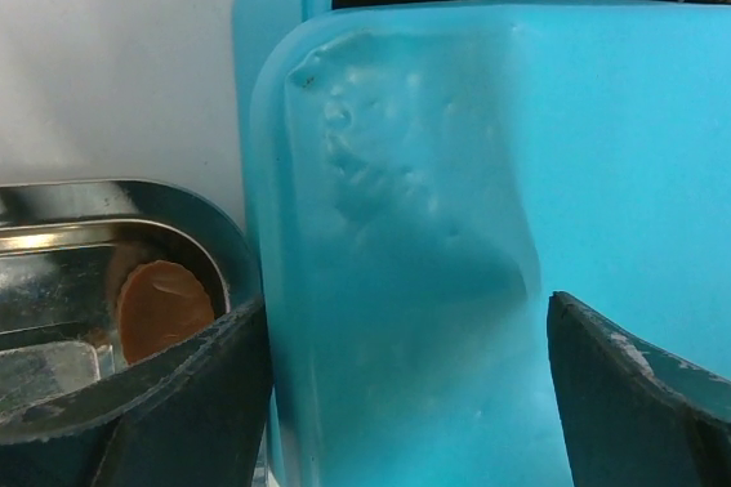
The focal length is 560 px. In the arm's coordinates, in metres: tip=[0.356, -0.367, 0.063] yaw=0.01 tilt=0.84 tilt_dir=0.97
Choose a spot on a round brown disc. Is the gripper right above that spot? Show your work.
Round brown disc: pixel (165, 305)
Going straight down, the gripper lands at: (411, 300)
Offset right in the picture: about -0.056 m
Offset up in the picture: about -0.001 m
Picture right, in the arm's axes = (cos(yaw), sin(yaw)) = (cos(0.01), sin(0.01)) = (1.000, 0.010)
Picture up, in the arm's axes = (-sin(yaw), cos(yaw)) = (-0.010, 1.000)
Move = offset right * picture right + offset up * picture up = -0.056 * (1.000, 0.010) + (-0.001) * (-0.010, 1.000) = (-0.056, -0.002) m
Goal = tip + move = (0.356, -0.367) + (-0.056, -0.002) = (0.300, -0.369) m
Length of the move = sqrt((-0.056)^2 + (-0.002)^2) = 0.056 m
Lined up (within 0.02 m)? 0.056 >= 0.02, so no
